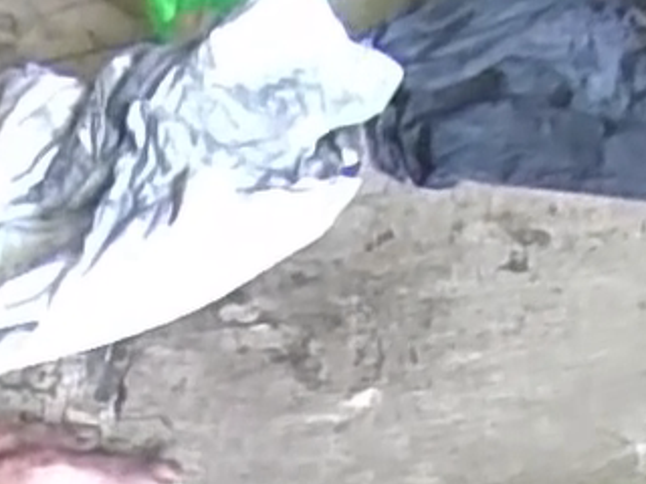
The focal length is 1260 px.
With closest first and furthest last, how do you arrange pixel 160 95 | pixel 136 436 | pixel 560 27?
1. pixel 136 436
2. pixel 160 95
3. pixel 560 27

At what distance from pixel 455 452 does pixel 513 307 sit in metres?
0.07

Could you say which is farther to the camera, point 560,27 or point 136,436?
point 560,27

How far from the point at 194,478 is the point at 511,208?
0.19 meters

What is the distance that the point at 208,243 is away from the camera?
51.9 centimetres

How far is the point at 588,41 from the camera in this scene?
0.60 m

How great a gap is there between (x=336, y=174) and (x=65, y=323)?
0.14m

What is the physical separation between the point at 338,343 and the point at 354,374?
1.5 cm

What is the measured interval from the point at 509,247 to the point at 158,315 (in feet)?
0.51

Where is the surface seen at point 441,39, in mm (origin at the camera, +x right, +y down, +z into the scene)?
(56, -96, 594)

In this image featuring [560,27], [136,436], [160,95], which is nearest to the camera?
[136,436]

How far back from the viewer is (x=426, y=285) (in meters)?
0.53

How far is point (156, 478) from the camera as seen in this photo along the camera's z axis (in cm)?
46.3

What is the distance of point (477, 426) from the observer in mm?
493

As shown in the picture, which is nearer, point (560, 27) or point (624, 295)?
point (624, 295)

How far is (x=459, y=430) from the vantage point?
49.2 cm

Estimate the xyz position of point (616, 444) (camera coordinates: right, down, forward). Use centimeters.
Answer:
(11.4, 7.9, 49.2)

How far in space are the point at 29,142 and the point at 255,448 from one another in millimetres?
162

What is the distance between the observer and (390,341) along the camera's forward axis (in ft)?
1.69

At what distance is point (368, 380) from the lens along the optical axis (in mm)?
504

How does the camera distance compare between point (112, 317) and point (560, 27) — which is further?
point (560, 27)

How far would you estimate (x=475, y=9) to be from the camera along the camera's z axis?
0.59 metres

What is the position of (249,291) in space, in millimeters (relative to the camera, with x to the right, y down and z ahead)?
(-31, 21, 526)
